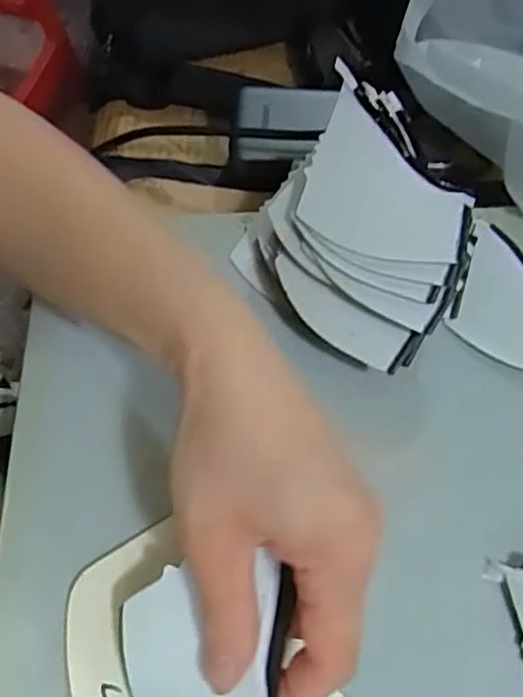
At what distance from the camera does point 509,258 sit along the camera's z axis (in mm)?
347

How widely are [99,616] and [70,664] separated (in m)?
0.020

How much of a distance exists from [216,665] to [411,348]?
15.5 centimetres

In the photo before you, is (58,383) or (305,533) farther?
(58,383)

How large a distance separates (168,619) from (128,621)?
0.016 m

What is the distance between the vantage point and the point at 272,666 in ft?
0.791

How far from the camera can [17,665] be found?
27.3 centimetres

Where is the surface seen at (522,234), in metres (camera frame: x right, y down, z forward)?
(0.146, -0.064, 0.365)

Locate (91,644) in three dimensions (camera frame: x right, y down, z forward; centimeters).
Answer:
(-6.8, 11.8, 26.8)

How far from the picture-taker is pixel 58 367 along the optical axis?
1.082ft

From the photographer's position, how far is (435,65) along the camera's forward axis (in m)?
0.322

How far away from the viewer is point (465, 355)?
323mm

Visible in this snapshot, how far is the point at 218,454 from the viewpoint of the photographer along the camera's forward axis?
8.58 inches

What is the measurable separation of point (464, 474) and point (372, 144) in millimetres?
157

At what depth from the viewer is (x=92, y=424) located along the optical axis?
0.321 meters

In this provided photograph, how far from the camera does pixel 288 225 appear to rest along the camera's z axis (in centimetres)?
31.0

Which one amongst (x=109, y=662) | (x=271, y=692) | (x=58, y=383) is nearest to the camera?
(x=271, y=692)

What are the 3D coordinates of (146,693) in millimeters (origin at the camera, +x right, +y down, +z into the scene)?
(-42, 127, 246)

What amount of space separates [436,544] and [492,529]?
0.027 m

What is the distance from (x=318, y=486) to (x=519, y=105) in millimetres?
207

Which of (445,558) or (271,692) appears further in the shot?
(445,558)

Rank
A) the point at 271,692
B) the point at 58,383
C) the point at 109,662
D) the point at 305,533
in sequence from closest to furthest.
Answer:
1. the point at 305,533
2. the point at 271,692
3. the point at 109,662
4. the point at 58,383

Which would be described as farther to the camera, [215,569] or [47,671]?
[47,671]
